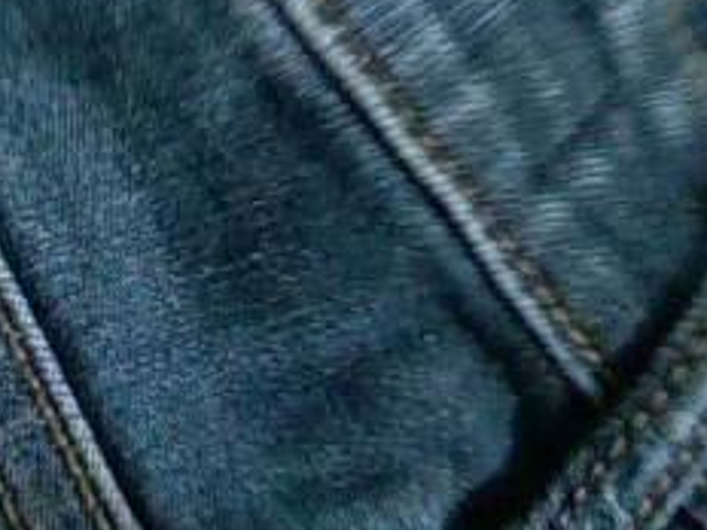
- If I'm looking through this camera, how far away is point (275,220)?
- Depth: 0.095 meters.
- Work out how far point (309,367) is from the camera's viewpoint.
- It's roughly 0.096 meters from the lens.
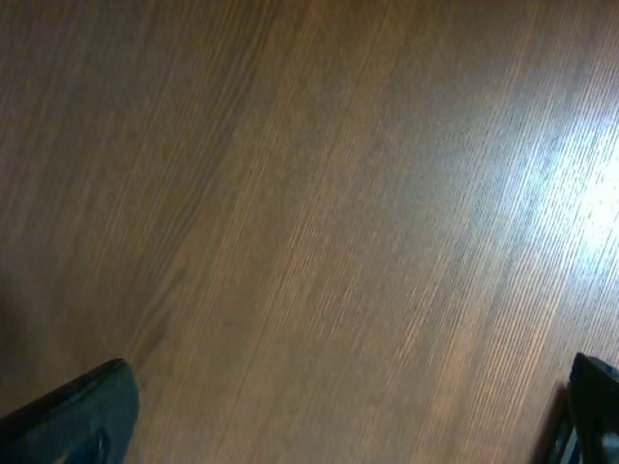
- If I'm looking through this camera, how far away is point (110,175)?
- Depth: 0.345 meters.
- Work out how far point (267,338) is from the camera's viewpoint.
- It's roughly 0.337 meters from the lens.
